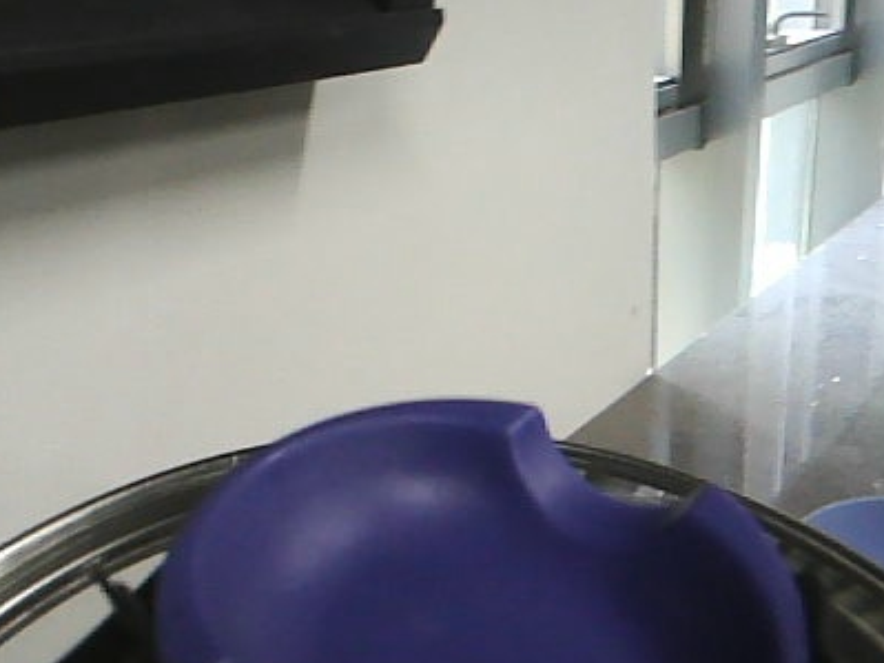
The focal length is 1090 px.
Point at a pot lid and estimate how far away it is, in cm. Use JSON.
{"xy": [481, 646], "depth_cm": 11.1}
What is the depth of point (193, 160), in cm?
44.0
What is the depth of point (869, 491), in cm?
71.4
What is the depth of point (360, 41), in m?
0.421
